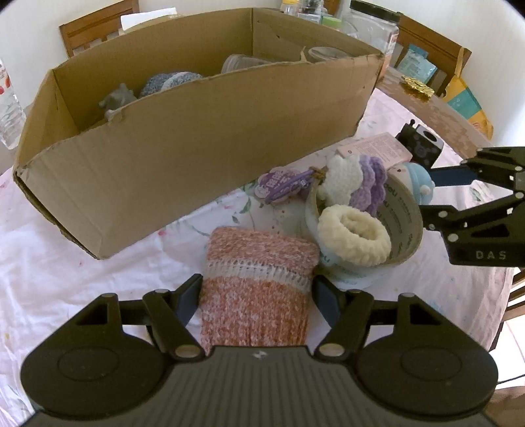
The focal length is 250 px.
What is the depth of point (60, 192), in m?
0.10
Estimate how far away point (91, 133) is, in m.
0.09
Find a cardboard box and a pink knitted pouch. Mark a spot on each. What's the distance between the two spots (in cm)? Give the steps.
Cardboard box: at (112, 183), depth: about 12.1 cm
Pink knitted pouch: at (258, 276), depth: about 13.1 cm
Difference across the image: about 9.7 cm
Depth difference = 13.1 - 12.1 = 1.0 cm
Distance = sqrt(difference across the image^2 + depth difference^2) = sqrt(9.7^2 + 1.0^2) = 9.8 cm
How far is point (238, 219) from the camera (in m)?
0.19
